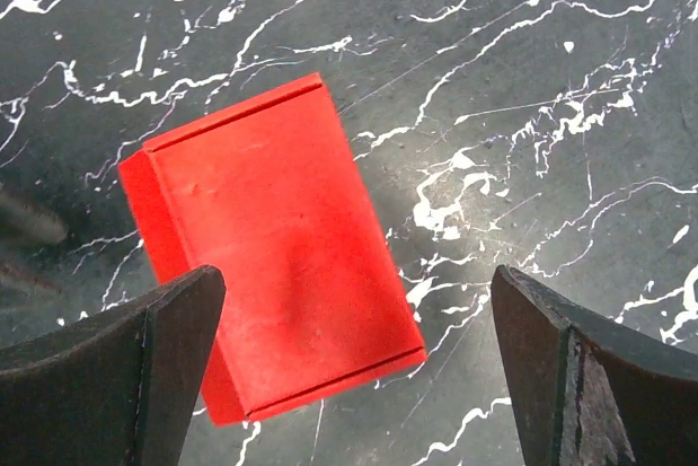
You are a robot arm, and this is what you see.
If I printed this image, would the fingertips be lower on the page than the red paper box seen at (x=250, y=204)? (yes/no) Yes.
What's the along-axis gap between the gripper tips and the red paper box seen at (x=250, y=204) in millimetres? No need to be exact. 53
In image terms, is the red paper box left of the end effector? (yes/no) Yes.
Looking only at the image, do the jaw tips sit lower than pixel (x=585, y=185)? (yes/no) Yes.
